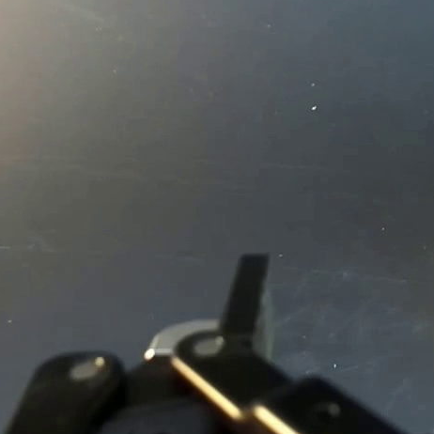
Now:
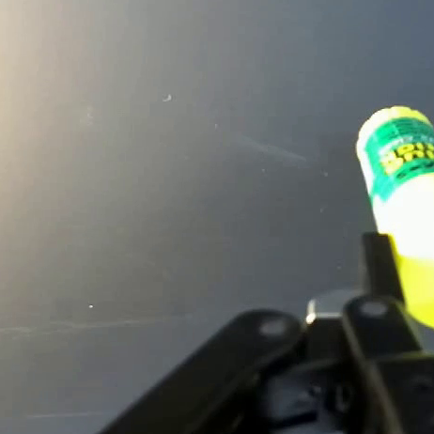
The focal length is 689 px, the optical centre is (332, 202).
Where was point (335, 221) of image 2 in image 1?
[128, 83]
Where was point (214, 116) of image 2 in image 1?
out of view
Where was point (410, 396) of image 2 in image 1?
on the gripper
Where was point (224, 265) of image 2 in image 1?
[26, 112]
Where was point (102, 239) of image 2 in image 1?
out of view
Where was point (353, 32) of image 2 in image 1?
out of view
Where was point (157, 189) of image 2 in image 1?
out of view
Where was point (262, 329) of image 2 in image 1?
on the gripper
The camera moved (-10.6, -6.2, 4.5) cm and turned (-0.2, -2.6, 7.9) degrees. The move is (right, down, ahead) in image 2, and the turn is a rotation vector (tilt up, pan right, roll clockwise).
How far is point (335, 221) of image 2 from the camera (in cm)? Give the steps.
In image 1: (128, 83)
Lens distortion: small
Corrected for the turn = (128, 83) rotated by (0.2, 2.6, -7.9) degrees = (147, 109)
Shift in x = 147 − 335 = -188 px
Pixels from centre = 147 − 332 = -185 px
Depth = (focal length × move right − pixels from centre × move ahead) / shift = (689 × (-10.6) − (-185) × 4.5) / (-188) = (-7303.4 − (-832.5)) / (-188) = -6470.9 / (-188) = 34.4 cm
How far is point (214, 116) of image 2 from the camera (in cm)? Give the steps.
In image 1: out of view, so can't triangulate
Estimated depth ≈ 32.3 cm
